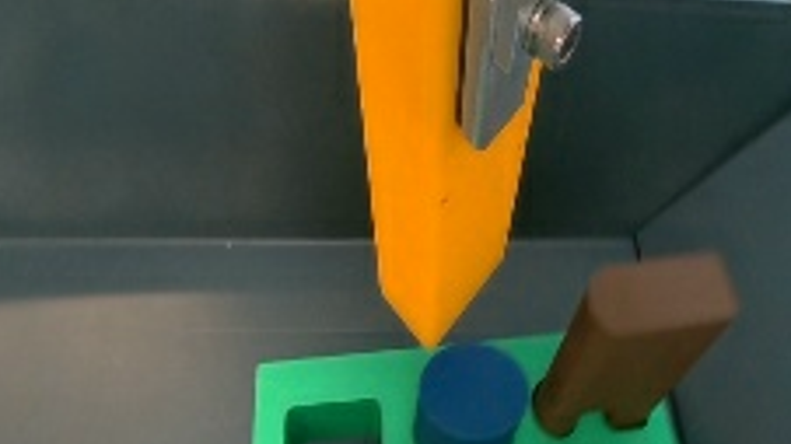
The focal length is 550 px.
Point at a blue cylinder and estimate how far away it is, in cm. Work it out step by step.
Location: (470, 403)
Opposite edges: (417, 402), (521, 420)
Size in pixels = √((521 − 417)² + (420 − 402)²) = 106 px
Actual size ≈ 4.8 cm
Distance from the camera = focal length × actual size ÷ size in pixels = 550 × 4.8 ÷ 106 = 24.9 cm
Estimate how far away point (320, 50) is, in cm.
33.6
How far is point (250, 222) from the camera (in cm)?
39.4
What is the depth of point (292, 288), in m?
0.386
